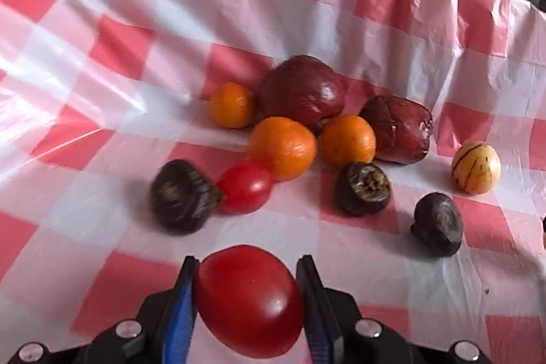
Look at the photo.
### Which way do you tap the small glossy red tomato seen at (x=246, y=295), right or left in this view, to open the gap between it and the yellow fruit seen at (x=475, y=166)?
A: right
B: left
B

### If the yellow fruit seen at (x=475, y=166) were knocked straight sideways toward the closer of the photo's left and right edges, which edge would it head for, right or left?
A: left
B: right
B

